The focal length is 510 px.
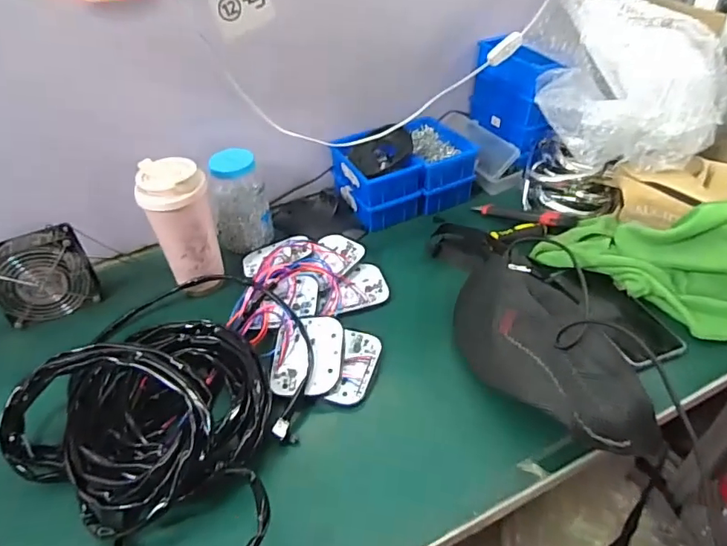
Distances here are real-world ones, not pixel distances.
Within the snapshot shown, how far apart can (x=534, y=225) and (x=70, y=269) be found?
27.10 inches

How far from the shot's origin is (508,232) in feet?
2.601

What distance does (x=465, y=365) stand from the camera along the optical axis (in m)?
0.614

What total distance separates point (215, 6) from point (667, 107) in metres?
0.591

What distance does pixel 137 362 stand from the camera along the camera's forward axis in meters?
0.517

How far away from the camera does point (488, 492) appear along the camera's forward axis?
0.579 m

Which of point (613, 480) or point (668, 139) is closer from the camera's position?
point (668, 139)

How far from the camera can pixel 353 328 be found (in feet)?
2.189

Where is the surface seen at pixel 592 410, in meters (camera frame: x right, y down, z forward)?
(0.229, 0.137, 0.533)

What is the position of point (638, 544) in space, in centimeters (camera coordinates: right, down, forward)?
(51.4, 50.6, 100.9)

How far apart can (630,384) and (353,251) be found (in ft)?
1.274

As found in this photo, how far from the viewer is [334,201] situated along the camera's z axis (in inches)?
33.42

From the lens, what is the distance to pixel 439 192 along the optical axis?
82.9 cm

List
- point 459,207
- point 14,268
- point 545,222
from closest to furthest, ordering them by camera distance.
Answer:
point 14,268
point 545,222
point 459,207

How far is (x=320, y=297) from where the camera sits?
70.0 cm

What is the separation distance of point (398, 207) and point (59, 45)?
1.879 feet

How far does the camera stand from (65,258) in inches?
28.30

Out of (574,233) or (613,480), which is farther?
(613,480)

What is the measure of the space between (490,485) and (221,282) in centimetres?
44.9

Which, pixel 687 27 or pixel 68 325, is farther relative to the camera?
pixel 68 325

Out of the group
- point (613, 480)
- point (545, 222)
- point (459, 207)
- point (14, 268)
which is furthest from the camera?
point (613, 480)

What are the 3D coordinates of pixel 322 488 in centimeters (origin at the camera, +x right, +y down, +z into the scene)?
(-4.7, 23.5, 57.2)

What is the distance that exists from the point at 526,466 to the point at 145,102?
2.671 ft
